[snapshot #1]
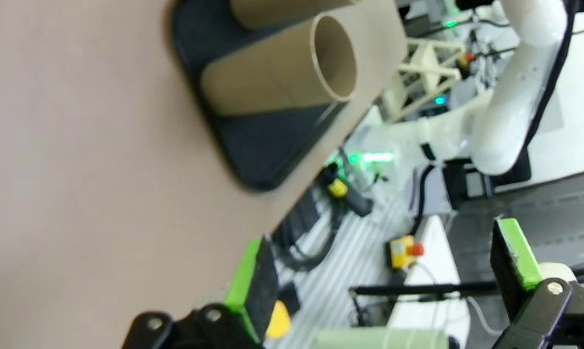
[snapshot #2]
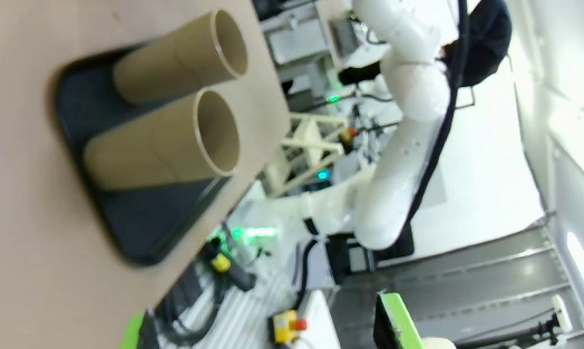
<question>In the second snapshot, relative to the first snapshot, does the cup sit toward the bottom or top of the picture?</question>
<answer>bottom</answer>
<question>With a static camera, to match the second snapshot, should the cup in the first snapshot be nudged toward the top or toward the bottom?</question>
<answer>toward the bottom</answer>
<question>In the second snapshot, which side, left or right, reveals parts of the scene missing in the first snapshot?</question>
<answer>right</answer>
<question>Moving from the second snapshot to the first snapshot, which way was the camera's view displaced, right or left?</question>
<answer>left</answer>
